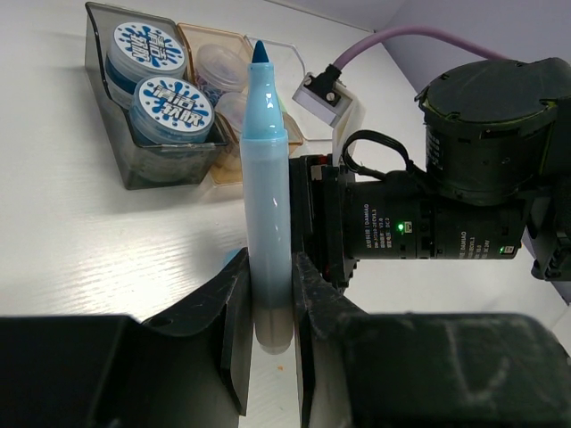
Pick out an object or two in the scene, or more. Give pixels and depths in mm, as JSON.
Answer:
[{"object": "uncapped light blue plastic marker", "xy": [266, 196], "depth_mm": 105}]

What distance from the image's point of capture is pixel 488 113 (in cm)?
15.5

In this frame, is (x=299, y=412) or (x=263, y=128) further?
(x=263, y=128)

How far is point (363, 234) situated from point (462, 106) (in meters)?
0.10

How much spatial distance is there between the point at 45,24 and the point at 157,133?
20.8cm

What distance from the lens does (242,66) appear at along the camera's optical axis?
0.38 meters

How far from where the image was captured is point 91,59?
1.021ft

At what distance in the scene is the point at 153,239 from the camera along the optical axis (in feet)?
0.94

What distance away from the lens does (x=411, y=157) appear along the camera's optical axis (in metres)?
0.59

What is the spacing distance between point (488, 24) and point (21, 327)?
877 millimetres

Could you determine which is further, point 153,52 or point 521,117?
point 153,52

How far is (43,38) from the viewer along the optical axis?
1.094 ft

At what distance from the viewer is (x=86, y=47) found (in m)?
0.31

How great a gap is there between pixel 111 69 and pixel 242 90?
0.423 ft

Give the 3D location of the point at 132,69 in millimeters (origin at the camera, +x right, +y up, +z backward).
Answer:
(-126, 121, -280)

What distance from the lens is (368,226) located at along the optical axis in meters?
0.23

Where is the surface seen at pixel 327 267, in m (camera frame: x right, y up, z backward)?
(0.026, -0.032, -0.230)

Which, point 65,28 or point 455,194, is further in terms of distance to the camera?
point 65,28
